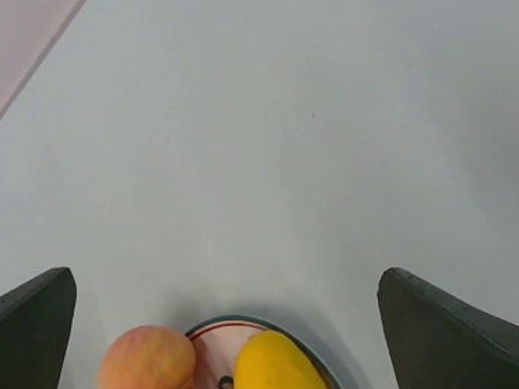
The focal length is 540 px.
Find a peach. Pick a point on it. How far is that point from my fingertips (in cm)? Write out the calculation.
Where the fingertips would meet: pixel (226, 275), depth ≈ 14.9 cm
Peach: pixel (147, 367), depth ≈ 36.8 cm
Ahead = object depth − fingertip depth = 36.8 − 14.9 = 21.9 cm
Right of the fingertips ≈ -5.6 cm
Down from the fingertips ≈ 8.9 cm
Distance = √(ahead² + right² + down²) = √(21.9² + (-5.6)² + 8.9²) = 24.3 cm
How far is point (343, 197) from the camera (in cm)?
36.4
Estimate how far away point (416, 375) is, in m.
0.121
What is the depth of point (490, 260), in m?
0.299
